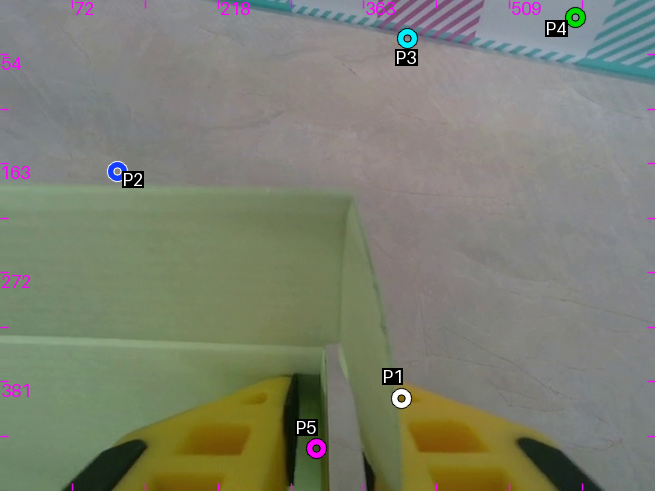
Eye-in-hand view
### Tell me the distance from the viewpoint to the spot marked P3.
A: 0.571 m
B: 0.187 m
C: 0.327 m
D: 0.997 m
C

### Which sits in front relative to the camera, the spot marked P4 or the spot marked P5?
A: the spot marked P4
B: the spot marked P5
B

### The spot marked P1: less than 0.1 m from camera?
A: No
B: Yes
B

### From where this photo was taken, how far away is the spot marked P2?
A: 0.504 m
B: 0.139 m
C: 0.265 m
C

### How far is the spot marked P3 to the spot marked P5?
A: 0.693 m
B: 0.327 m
B

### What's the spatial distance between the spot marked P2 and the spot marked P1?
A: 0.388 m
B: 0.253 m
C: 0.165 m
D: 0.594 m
B

